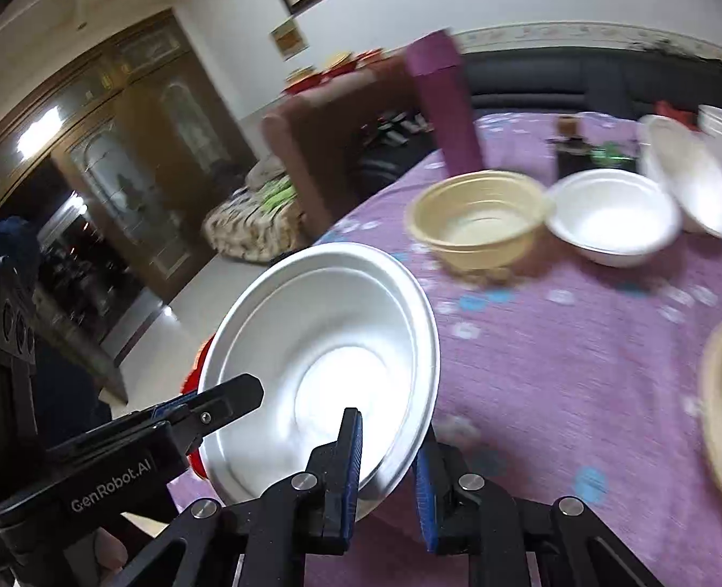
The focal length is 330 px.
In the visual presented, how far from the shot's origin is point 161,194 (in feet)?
8.37

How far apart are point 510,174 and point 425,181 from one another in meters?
0.17

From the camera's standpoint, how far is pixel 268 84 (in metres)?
2.39

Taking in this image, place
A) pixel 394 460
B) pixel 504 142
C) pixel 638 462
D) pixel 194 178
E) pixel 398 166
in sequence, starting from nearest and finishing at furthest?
1. pixel 394 460
2. pixel 638 462
3. pixel 504 142
4. pixel 398 166
5. pixel 194 178

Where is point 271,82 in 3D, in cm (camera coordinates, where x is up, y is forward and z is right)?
(183.9, 235.8, -78.7)

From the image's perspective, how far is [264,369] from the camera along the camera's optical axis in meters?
0.18

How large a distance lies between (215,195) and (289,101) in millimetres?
2106

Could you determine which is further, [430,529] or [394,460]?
[394,460]

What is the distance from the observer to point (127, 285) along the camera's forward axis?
355.6 cm

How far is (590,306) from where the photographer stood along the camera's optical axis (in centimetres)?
22.4

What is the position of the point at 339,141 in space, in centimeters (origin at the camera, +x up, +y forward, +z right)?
(68.5, 136.8, -10.4)

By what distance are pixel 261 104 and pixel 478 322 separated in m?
3.15

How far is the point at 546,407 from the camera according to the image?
18.6cm

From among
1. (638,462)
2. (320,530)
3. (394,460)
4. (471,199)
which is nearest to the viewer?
(320,530)

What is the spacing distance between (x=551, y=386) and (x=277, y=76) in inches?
115.74

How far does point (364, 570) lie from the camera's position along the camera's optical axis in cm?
15.0

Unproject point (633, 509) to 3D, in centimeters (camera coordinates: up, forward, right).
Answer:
(-12.0, 11.0, 15.8)

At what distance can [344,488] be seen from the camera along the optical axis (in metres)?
0.07

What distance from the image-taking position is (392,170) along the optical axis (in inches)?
51.65

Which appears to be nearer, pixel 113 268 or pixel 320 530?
pixel 320 530

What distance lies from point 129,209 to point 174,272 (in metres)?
0.76

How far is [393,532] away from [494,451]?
0.274 ft

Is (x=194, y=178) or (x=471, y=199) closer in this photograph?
(x=471, y=199)
